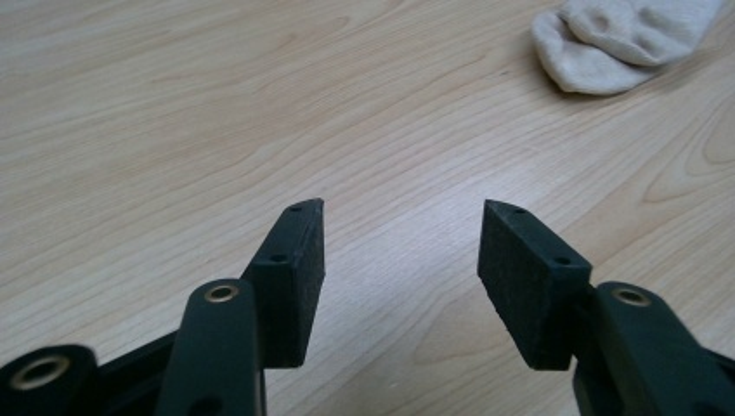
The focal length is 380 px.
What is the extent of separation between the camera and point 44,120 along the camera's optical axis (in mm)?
222

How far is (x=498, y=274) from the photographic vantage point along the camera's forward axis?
0.311 feet

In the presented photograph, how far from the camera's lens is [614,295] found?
0.219ft

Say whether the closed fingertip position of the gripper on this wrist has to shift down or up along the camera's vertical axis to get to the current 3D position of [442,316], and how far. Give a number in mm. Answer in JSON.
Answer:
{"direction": "down", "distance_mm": 35}

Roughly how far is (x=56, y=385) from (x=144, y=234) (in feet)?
0.450

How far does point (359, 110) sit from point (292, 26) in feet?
0.351

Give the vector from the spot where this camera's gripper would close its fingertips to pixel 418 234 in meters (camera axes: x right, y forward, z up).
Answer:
(0.013, 0.054, -0.004)

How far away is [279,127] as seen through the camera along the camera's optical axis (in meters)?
0.211

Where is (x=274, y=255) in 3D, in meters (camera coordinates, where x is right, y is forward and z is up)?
(-0.019, 0.076, -0.010)

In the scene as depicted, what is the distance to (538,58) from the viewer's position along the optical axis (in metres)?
0.240

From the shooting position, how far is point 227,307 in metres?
0.065

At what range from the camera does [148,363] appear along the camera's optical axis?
64 mm

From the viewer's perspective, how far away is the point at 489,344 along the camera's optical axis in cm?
14.0

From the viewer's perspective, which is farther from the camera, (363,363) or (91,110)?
(91,110)

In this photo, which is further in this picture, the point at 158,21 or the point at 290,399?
the point at 158,21

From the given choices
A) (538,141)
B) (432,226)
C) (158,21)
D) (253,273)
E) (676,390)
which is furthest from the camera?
(158,21)

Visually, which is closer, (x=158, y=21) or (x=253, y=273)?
(x=253, y=273)

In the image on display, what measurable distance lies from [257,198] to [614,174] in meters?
0.175

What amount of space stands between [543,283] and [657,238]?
0.128m

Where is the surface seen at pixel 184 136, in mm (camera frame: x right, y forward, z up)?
(-103, 211, 41)

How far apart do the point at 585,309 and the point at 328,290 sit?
0.102 metres

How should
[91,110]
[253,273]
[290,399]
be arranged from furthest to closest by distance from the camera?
[91,110] > [290,399] > [253,273]

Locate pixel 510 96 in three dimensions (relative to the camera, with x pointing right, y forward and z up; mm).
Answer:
(83, 219, 66)

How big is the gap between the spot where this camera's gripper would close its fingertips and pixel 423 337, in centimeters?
5.1

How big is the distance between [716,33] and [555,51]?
12.4 cm

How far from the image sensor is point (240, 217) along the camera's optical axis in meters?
0.177

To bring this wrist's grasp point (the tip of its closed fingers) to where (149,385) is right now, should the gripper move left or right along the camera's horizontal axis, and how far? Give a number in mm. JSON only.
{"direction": "left", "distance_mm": 46}
